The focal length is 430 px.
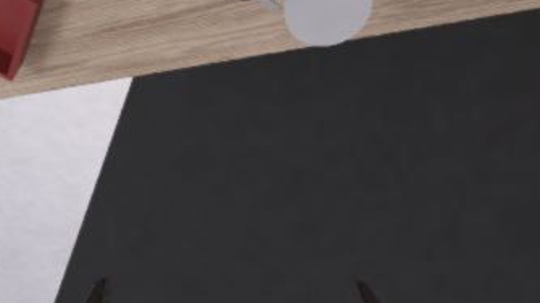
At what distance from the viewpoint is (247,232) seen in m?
0.697

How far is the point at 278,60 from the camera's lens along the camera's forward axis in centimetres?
97.2

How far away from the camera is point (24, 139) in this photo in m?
1.465

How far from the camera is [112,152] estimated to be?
0.882 metres

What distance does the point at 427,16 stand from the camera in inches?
15.15

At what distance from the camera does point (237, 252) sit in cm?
67.7

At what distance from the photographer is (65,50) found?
40.9 centimetres

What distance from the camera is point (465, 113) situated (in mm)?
782

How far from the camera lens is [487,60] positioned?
0.852 meters
